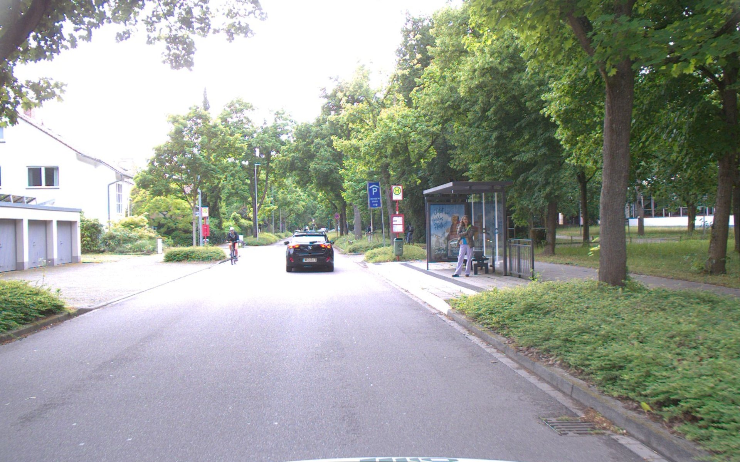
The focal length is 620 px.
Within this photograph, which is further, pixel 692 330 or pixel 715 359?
pixel 692 330

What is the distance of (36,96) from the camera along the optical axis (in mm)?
12748

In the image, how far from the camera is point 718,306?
6.92m

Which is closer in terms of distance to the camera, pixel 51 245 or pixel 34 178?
pixel 51 245

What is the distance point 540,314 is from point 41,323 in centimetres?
827

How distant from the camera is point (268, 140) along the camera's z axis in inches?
2654

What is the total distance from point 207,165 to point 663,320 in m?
29.4

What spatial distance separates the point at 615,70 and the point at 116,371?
6.76 metres

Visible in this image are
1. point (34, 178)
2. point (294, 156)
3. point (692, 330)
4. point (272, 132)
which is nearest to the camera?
point (692, 330)

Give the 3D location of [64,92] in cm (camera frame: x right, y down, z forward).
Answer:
(-660, -272, 1316)

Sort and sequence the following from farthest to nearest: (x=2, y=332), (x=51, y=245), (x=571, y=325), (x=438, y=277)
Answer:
(x=51, y=245)
(x=438, y=277)
(x=2, y=332)
(x=571, y=325)

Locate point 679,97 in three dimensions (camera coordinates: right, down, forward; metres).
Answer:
(7.59, -3.09, 15.56)

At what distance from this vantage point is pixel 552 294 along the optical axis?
342 inches

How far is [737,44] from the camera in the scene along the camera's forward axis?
671 centimetres

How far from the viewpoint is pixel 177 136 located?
34.8 metres

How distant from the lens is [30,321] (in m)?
10.6

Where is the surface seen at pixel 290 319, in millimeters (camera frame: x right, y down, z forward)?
(-1463, 1497, 10593)

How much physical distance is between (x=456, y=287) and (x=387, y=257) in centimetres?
1273

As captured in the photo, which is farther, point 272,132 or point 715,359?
point 272,132

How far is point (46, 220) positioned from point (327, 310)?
19.6 metres

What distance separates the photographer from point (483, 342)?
8492mm

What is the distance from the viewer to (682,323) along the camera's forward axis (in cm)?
598

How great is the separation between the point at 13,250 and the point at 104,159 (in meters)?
27.7
